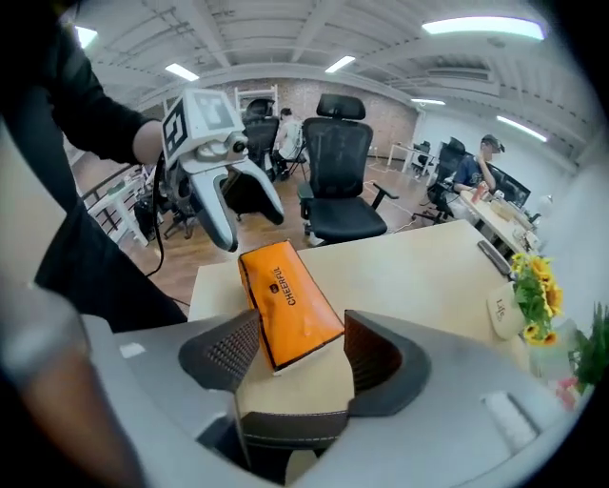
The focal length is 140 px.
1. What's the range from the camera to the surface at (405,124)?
About 3269 millimeters.
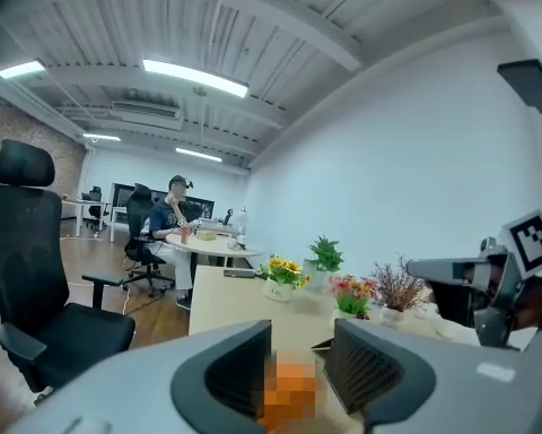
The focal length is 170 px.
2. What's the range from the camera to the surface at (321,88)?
About 2018 millimeters.
